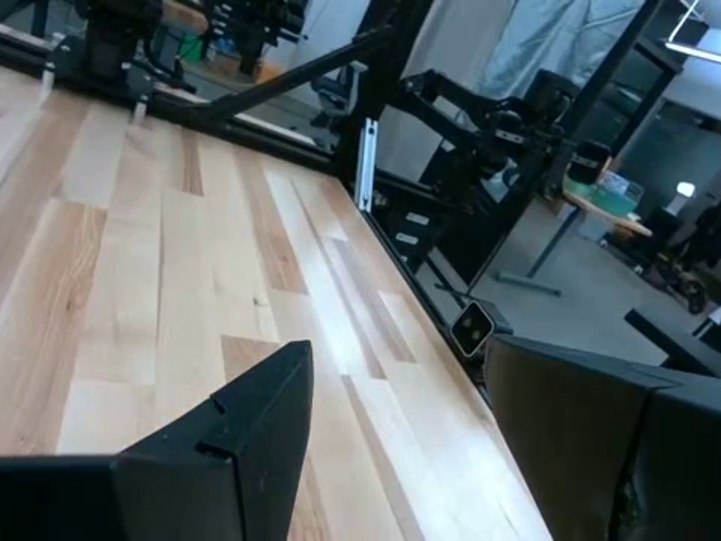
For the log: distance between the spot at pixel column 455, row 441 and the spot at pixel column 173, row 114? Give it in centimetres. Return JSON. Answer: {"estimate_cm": 58.9}
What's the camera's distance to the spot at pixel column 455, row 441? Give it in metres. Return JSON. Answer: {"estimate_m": 0.385}
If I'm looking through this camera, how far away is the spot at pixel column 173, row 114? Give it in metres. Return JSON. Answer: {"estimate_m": 0.698}
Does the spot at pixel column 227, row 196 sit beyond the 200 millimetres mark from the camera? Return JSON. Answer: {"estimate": true}
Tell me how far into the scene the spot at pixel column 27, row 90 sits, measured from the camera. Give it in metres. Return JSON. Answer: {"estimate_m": 0.609}
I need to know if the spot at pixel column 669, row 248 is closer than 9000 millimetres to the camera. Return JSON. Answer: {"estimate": true}
